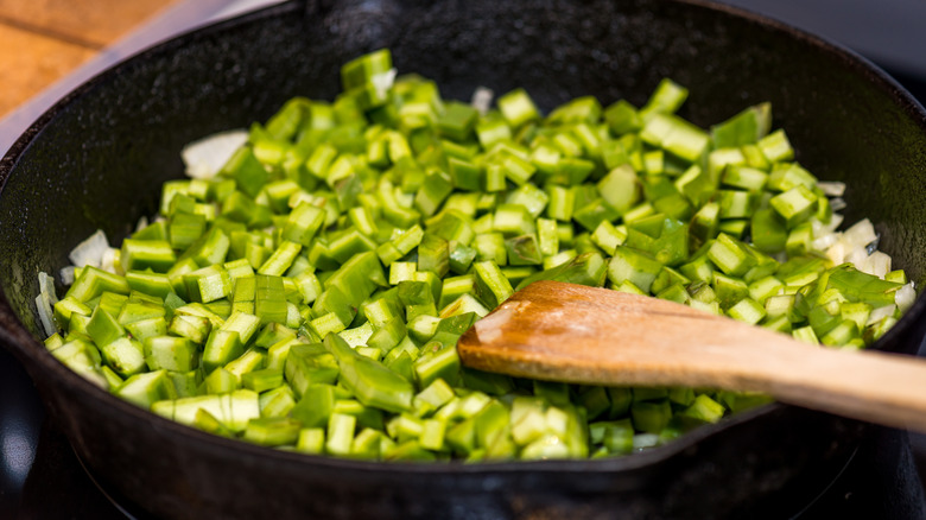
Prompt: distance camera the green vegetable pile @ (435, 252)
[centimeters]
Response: It's about 35.0 centimeters away.

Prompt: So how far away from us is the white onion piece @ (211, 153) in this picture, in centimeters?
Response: 39.7 centimeters, roughly.

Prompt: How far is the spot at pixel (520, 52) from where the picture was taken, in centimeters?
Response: The camera is 42.1 centimeters from the spot at pixel (520, 52).

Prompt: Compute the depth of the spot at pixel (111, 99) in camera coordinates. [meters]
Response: Roughly 0.362 meters.

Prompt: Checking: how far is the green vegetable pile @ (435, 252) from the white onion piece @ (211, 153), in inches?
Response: Looks like 3.6 inches.

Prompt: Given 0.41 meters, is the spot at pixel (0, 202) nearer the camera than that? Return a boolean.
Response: True

